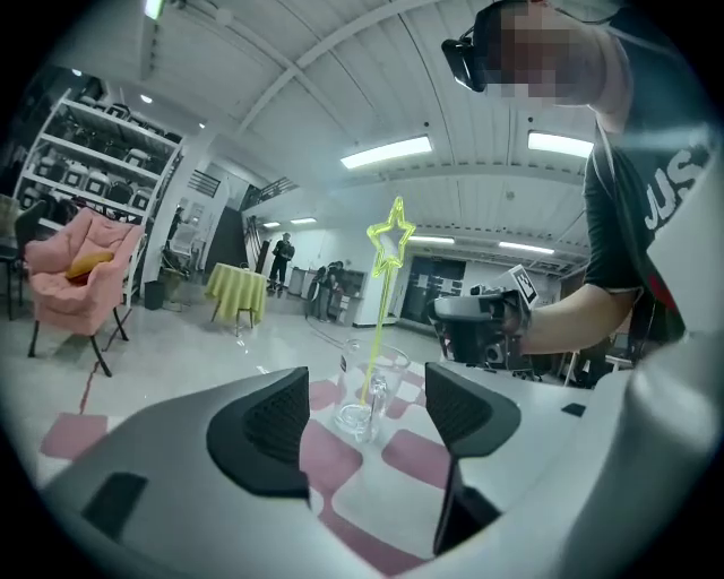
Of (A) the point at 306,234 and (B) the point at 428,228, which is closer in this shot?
(B) the point at 428,228

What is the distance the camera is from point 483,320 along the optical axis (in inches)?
7.73

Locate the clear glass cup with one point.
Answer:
(364, 404)

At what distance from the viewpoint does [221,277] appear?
1417 millimetres

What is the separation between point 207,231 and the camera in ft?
10.891

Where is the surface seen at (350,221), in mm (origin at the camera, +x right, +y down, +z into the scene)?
(-348, -1745, 4310)

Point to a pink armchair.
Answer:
[78, 265]

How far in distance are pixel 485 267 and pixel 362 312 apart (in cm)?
400.8

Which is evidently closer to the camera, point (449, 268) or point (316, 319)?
point (316, 319)

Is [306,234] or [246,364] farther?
[306,234]

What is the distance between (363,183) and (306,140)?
1199mm

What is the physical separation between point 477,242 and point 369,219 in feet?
9.509

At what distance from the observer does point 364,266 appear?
391.1 centimetres

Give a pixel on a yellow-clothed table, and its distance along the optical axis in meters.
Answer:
(235, 287), 1.463 meters

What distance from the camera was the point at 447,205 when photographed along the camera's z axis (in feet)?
9.602

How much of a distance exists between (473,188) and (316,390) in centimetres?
329.9

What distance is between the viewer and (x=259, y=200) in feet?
20.029

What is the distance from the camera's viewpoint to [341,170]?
2699mm

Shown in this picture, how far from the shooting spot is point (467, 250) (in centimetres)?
405.9

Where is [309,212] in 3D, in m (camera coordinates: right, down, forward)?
(-1.649, -2.306, 4.846)

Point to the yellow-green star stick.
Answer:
(385,287)
